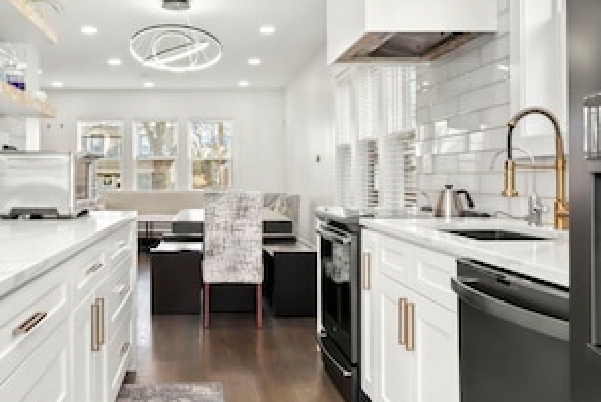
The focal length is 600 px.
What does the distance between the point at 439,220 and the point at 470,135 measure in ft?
1.89

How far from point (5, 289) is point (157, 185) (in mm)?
9458

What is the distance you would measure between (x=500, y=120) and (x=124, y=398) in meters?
2.23

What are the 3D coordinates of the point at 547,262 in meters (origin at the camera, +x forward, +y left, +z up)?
(1.51, -0.55, -0.14)

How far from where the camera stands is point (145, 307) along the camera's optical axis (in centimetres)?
520

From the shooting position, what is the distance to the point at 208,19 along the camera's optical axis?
5.69 meters

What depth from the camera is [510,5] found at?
2.80 metres

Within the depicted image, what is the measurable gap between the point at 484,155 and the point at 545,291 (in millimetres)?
1673

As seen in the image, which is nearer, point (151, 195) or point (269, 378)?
point (269, 378)

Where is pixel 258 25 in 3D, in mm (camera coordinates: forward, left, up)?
(6040, 448, 1787)

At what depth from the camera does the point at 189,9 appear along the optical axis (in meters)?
5.31

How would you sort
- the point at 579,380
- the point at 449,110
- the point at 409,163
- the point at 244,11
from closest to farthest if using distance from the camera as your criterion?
the point at 579,380 < the point at 449,110 < the point at 409,163 < the point at 244,11

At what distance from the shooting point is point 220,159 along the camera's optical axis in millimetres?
10488

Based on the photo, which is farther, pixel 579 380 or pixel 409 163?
pixel 409 163

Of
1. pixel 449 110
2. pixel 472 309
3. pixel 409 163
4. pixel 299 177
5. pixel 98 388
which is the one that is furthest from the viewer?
pixel 299 177

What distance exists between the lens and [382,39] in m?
3.16

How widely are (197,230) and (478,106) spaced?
3.68m

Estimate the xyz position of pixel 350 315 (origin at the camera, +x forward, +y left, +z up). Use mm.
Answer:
(3057, -218, -556)

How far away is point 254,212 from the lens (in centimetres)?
471

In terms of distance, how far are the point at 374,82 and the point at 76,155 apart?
3185mm

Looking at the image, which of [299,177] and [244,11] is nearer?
[244,11]

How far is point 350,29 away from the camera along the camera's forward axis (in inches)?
125

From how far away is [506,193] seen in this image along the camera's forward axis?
7.83ft
